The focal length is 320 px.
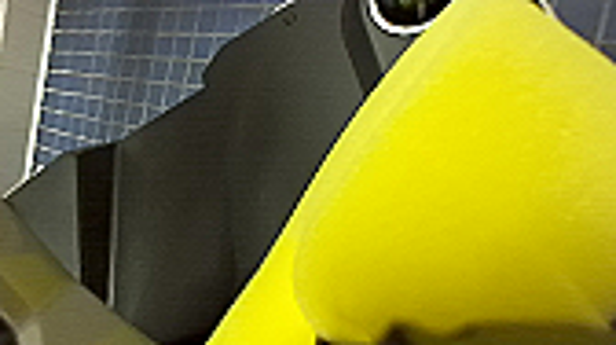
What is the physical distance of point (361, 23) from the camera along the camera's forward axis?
0.213 metres

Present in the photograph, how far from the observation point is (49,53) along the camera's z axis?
880 mm

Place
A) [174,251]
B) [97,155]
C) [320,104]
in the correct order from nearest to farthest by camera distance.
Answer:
[320,104] → [174,251] → [97,155]

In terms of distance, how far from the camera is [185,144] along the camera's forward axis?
13.31 inches

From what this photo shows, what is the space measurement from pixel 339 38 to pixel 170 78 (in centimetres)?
55.4

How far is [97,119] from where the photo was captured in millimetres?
772

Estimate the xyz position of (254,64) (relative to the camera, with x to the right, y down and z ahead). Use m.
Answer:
(-0.035, -0.089, 0.256)

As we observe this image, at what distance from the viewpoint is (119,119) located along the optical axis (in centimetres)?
73.8

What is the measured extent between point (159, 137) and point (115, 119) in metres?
0.470

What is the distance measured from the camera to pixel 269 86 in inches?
9.63

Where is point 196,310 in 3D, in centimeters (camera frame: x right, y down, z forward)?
(-9.0, 11.7, 27.7)

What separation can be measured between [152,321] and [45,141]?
2.683 feet

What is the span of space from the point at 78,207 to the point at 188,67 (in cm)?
40.0

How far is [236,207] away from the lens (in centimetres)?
24.2

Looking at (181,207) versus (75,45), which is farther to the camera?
(75,45)

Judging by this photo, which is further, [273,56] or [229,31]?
[229,31]

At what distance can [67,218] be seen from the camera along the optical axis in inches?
13.60

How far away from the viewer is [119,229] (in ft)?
1.169

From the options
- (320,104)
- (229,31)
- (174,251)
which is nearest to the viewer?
(320,104)

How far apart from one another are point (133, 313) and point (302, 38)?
0.977 feet

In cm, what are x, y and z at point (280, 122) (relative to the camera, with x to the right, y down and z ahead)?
(-1.4, -3.8, 23.4)

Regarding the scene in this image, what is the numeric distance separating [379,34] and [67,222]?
0.361 metres
